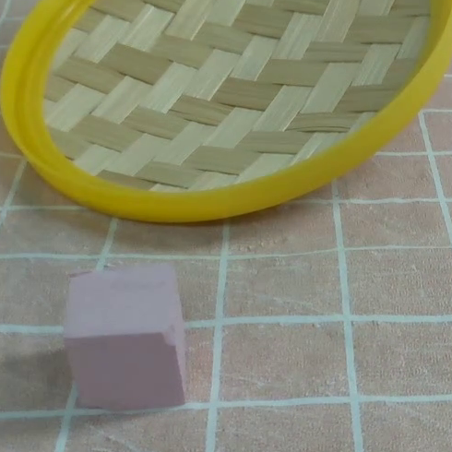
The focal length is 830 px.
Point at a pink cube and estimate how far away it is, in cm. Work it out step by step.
Location: (125, 326)
Edges: (118, 268), (131, 409)
Apparent size = √((131 - 118)² + (409 - 268)²) = 142 px
Physical size ≈ 4.8 cm
Distance = focal length · physical size / apparent size = 830 · 4.8 / 142 = 28.1 cm
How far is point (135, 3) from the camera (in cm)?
44.7
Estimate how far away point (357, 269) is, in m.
0.338
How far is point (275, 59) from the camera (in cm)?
41.3
